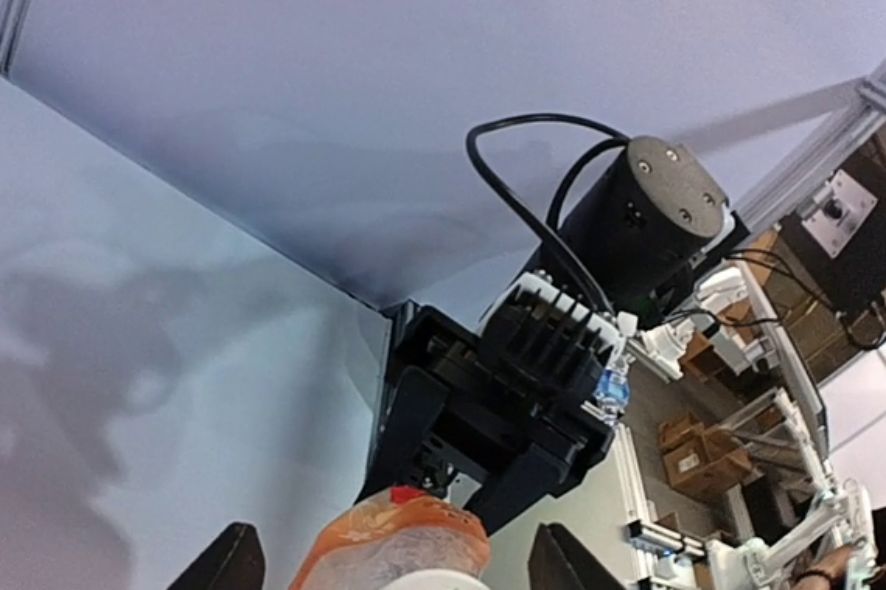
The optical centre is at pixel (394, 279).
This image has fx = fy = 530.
1. What translation, in centimetres, carries the fingertip point onto the bottle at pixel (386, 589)? Express it along the camera axes: x forward, y left, z up.
(-0.5, 0.2, -0.6)
